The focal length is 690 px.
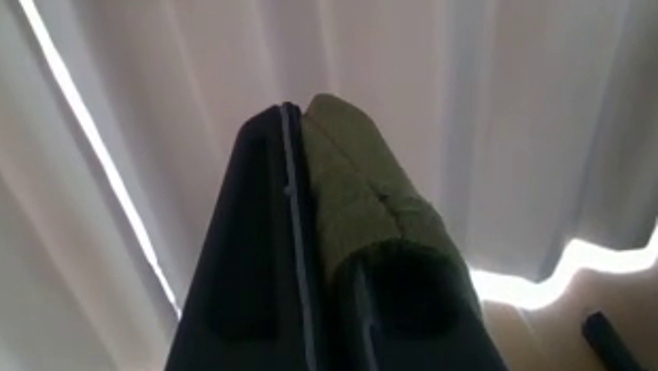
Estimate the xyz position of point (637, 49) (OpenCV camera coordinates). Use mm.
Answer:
(380, -170, 898)

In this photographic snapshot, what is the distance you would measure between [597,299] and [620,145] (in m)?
0.30

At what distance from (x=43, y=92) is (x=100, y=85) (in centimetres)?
5.6

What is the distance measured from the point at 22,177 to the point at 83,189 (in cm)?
6.8

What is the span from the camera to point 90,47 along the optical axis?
2.063 ft

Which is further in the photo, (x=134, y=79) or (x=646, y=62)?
(x=646, y=62)

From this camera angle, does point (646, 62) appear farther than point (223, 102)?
Yes

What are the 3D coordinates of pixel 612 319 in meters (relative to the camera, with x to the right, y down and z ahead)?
(0.453, 0.216, 1.181)

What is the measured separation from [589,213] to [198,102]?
2.264ft

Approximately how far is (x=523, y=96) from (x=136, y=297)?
0.56 m

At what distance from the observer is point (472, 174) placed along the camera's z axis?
38.39 inches

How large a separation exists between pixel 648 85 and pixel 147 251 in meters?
0.69

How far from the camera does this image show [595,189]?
1.10m

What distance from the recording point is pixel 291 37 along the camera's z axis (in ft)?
2.31

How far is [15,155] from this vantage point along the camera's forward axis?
0.70 metres

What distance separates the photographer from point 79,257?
0.84 metres

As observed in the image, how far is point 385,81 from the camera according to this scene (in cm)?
79.7

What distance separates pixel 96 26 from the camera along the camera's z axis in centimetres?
61.9

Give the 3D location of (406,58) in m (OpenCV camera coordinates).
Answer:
(0.083, -0.142, 0.777)

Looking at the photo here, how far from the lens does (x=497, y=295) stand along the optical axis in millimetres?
1208
